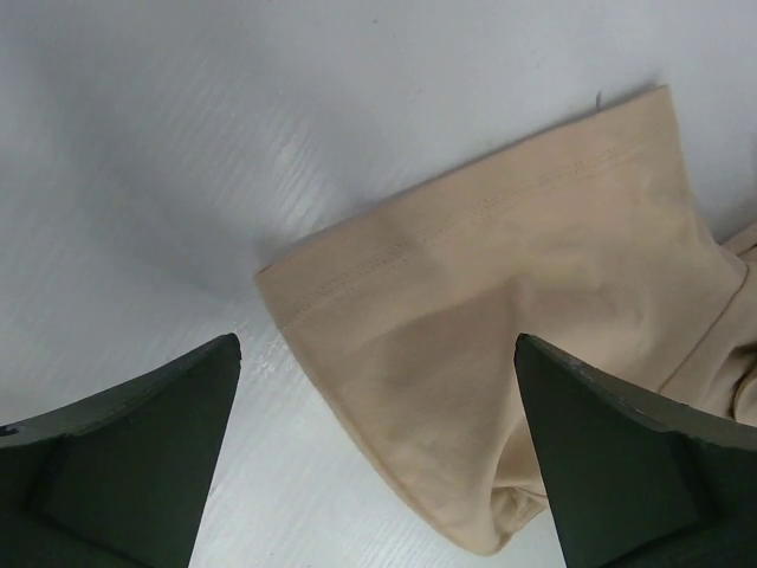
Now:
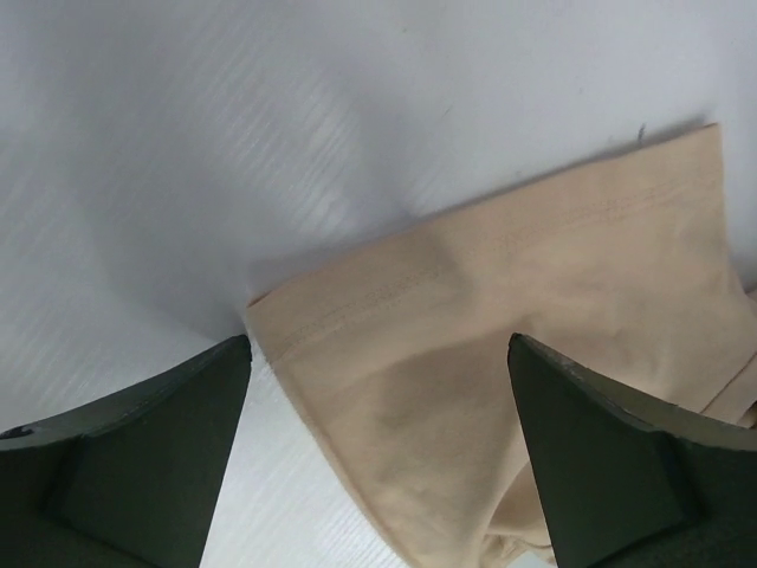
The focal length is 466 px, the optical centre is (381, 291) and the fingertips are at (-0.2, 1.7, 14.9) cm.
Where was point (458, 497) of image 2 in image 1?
[464, 447]
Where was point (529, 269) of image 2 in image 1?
[509, 231]
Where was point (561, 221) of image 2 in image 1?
[533, 185]
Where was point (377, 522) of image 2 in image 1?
[392, 480]
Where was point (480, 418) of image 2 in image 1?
[478, 371]
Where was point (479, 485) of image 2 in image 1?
[482, 434]
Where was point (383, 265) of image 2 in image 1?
[375, 234]
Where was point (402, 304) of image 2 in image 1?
[396, 270]
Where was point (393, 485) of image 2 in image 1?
[403, 443]
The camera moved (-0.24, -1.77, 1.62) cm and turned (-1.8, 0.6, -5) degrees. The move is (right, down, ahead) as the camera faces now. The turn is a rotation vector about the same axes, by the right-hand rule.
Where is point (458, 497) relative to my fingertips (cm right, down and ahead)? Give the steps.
Match in image 1: (464, 447)
Lens distortion: small
With the camera's turn undone = (464, 447) rotated by (1.8, -0.6, 5) degrees = (445, 437)
Parallax in y = 437 − 497 = -60 px
Pixels from centre = 437 − 291 = 146 px
Depth = (focal length × move down − pixels from centre × move ahead) / parallax = (466 × (-1.77) − 146 × 1.62) / (-60) = (-824.82 − 236.52) / (-60) = -1061.34 / (-60) = 17.7 cm
Right of the camera = (x − centre x) × depth / focal length = (458 − 381) × 17.7 / 466 = 2.9 cm
Down from the camera = (y − centre y) × depth / focal length = (497 − 291) × 17.7 / 466 = 7.8 cm
From the fingertips = (right, down, depth) − fingertips = (2.9, 7.8, 17.7) − (-0.2, 1.7, 14.9) = (3.1, 6.1, 2.8) cm
Would closing now pinch that exact spot? no
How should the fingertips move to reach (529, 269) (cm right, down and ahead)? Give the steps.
Match in image 1: (509, 231)
Lens distortion: small
With the camera's turn undone = (509, 231) rotated by (1.8, -0.6, 5) degrees = (510, 227)
Parallax in y = 227 − 269 = -42 px
Pixels from centre = 227 − 291 = -64 px
Depth = (focal length × move down − pixels from centre × move ahead) / parallax = (466 × (-1.77) − (-64) × 1.62) / (-42) = (-824.82 − (-103.68)) / (-42) = -721.14 / (-42) = 17.2 cm
Right of the camera = (x − centre x) × depth / focal length = (529 − 381) × 17.2 / 466 = 5.5 cm
Down from the camera = (y − centre y) × depth / focal length = (269 − 291) × 17.2 / 466 = -0.8 cm
From the fingertips = (right, down, depth) − fingertips = (5.5, -0.8, 17.2) − (-0.2, 1.7, 14.9) = (5.7, -2.5, 2.3) cm
Would closing now pinch that exact spot? no
